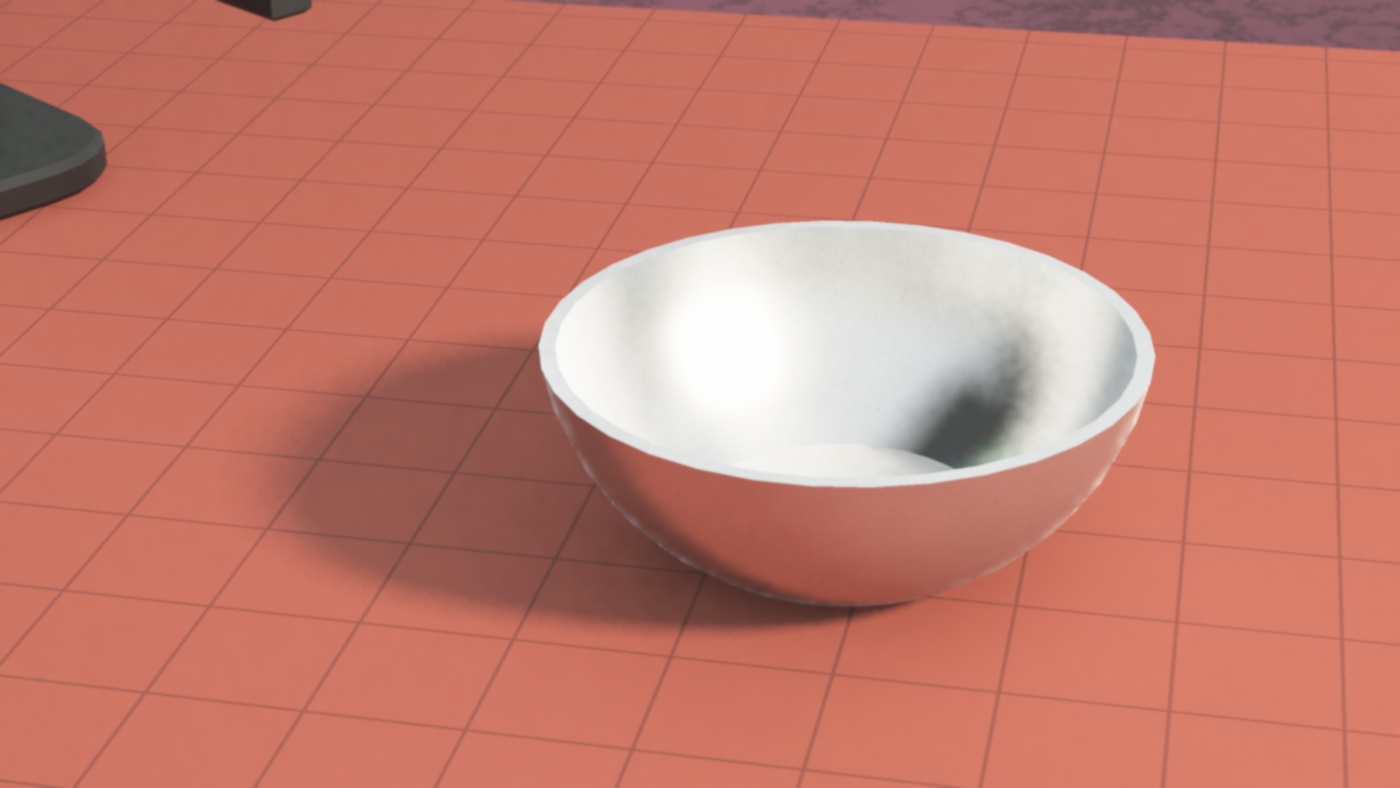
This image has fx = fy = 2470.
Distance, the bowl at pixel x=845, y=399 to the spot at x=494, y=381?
A string stretched from the bowl at pixel x=845, y=399 to the spot at x=494, y=381 would measure 0.078 m.
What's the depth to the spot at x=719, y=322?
The distance between the lens and the spot at x=719, y=322 is 0.480 m.
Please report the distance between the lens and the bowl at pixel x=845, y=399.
The bowl at pixel x=845, y=399 is at a depth of 0.482 m.
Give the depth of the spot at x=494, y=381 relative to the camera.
The distance between the camera and the spot at x=494, y=381 comes out to 0.515 m.
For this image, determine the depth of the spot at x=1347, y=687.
The z-distance from the camera to the spot at x=1347, y=687 is 0.409 m.
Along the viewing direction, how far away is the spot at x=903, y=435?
From where the picture was taken, the spot at x=903, y=435 is about 0.477 m away.
